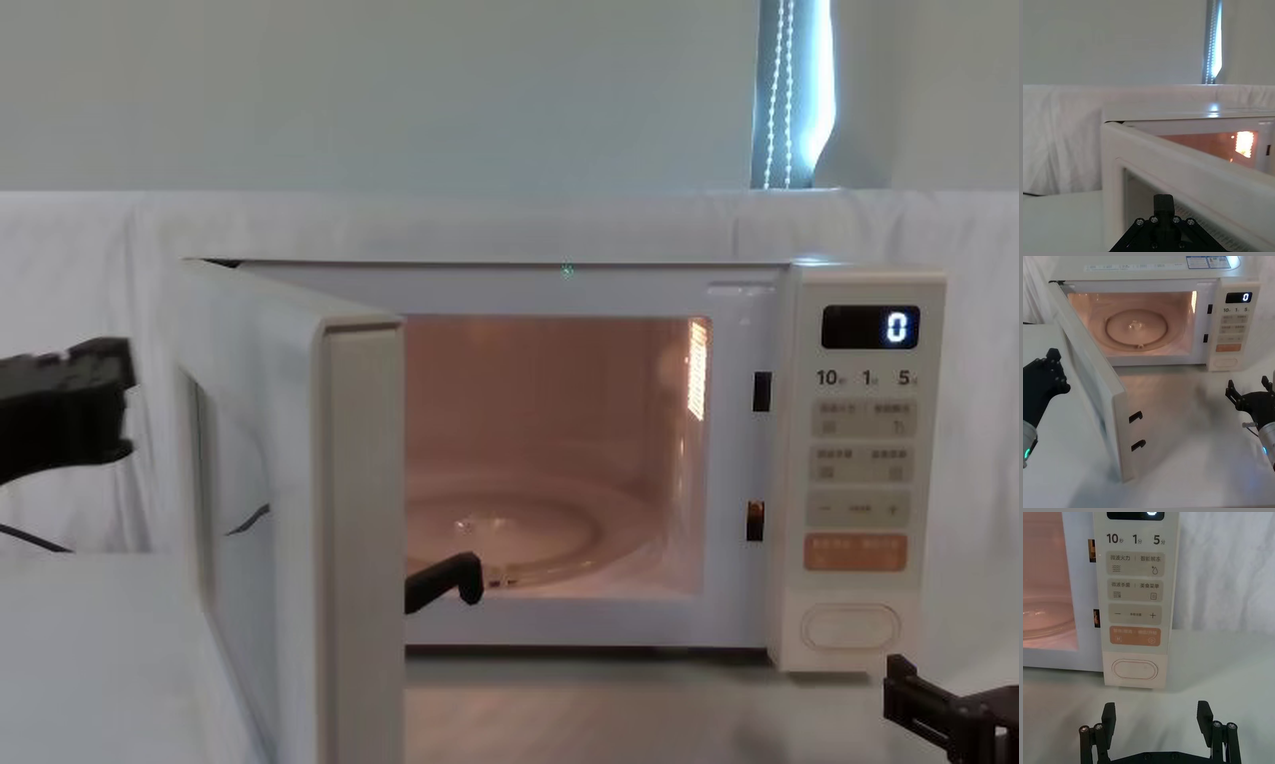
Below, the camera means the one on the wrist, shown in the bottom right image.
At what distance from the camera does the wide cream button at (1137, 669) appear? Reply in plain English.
25.9 cm or so.
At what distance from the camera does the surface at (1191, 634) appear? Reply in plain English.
46.7 cm or so.
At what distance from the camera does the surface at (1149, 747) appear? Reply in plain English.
21.0 cm or so.
